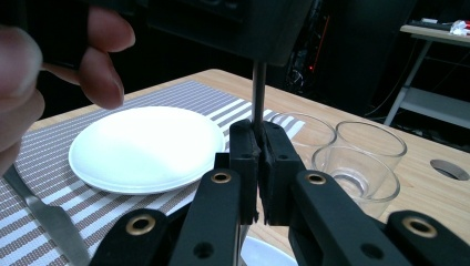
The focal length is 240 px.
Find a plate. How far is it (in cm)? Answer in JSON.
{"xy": [142, 152], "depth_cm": 32.9}
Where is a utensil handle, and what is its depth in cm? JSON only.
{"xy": [12, 176], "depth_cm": 27.4}
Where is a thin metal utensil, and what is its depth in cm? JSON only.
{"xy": [51, 215], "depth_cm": 23.8}
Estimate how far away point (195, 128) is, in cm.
38.4
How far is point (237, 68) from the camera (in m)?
1.524
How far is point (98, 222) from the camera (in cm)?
23.9
